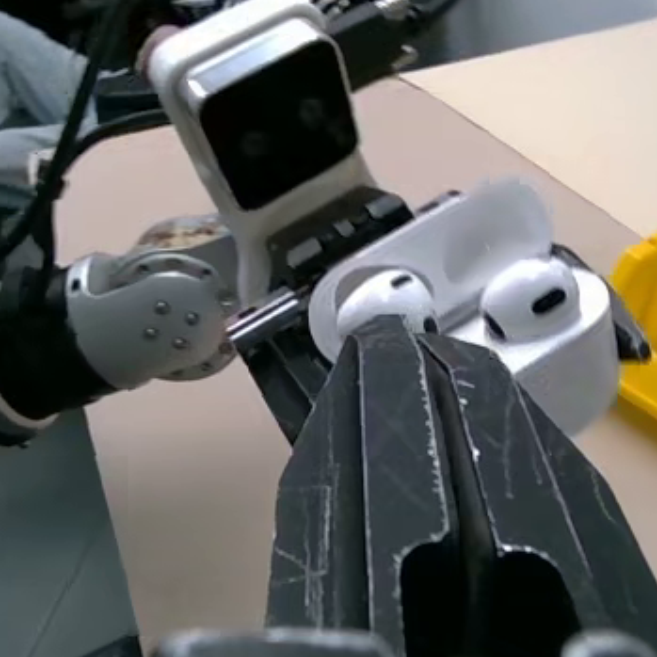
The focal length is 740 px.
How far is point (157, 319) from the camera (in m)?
0.27
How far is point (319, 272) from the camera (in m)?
0.19
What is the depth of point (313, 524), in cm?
6.2
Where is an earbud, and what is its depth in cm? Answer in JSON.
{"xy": [529, 304], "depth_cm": 13.5}
